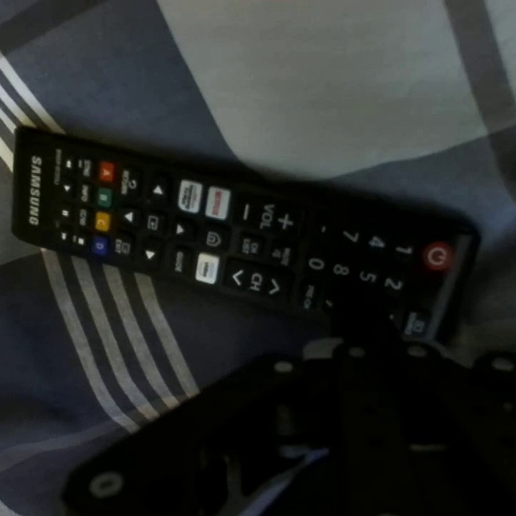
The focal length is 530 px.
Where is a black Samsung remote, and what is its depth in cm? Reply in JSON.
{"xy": [276, 244], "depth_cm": 17.4}
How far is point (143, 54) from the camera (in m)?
0.166
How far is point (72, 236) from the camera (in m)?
0.193
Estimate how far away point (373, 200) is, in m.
0.168
